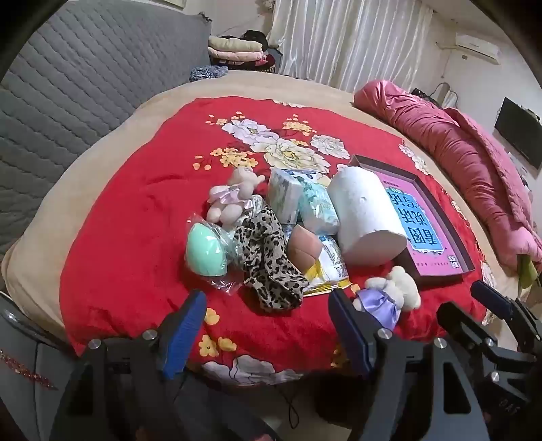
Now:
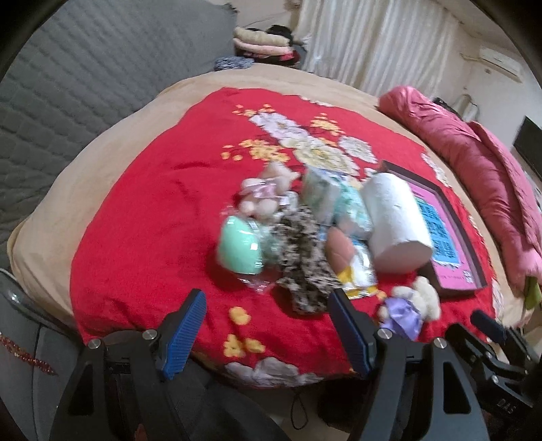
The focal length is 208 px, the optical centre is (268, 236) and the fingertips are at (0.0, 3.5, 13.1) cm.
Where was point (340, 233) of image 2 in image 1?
[304, 230]
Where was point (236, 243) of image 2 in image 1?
[200, 248]
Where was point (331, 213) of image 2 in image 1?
[295, 211]
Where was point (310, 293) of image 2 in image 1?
[274, 291]
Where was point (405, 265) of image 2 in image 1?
[376, 255]
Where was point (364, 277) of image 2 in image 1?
[334, 272]
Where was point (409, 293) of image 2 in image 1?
[384, 284]
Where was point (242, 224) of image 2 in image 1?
[207, 230]
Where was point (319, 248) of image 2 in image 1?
[281, 247]
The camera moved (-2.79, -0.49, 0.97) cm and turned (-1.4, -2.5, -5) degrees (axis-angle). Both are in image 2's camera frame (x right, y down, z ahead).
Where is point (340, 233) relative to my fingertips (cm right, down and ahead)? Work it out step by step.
In image 1: (304, 230)
Lens distortion: too large to triangulate
Depth ≈ 21.3 cm
Right of the camera ≈ 7.6 cm
Down from the camera ≈ -0.3 cm
From the fingertips = (right, down, depth) - fingertips = (7.6, -0.3, 21.3) - (0.0, 3.5, 13.1) = (7.6, -3.8, 8.2) cm
Between the fingers? no
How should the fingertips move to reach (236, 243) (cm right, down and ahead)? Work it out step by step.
In image 1: (200, 248)
Lens distortion: small
Corrected for the turn = (200, 248) rotated by (1.4, 2.5, 5) degrees = (209, 237)
Shift in x = 209 - 236 = -27 px
Pixels from centre = 209 - 268 = -59 px
Depth = (focal length × move right - pixels from centre × move ahead) / shift = (208 × (-2.79) - (-59) × 0.97) / (-27) = (-580.32 - (-57.23)) / (-27) = -523.09 / (-27) = 19.4 cm
Right of the camera = (x - centre x) × depth / focal length = (236 - 268) × 19.4 / 208 = -3.0 cm
Down from the camera = (y - centre y) × depth / focal length = (243 - 236) × 19.4 / 208 = 0.7 cm
From the fingertips = (right, down, depth) - fingertips = (-3.0, 0.7, 19.4) - (0.0, 3.5, 13.1) = (-3.0, -2.8, 6.3) cm
Between the fingers? no
